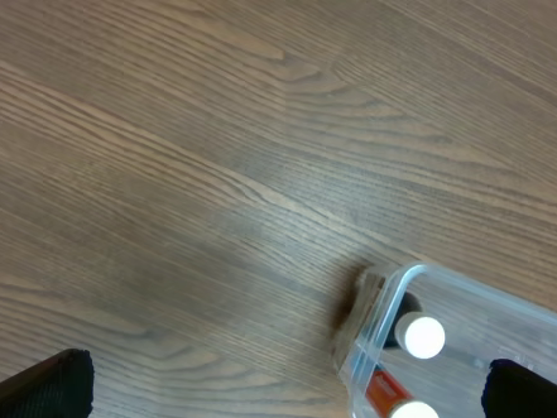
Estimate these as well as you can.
How far away does the container at pixel (497, 327) sit from the point where this was shot? Reply in plain English.
Approximately 41.9 centimeters.
What lateral offset do the fingertips have to make up to be aligned with the container at pixel (497, 327)? Reply in plain English.
Looks like 21.6 centimeters right.
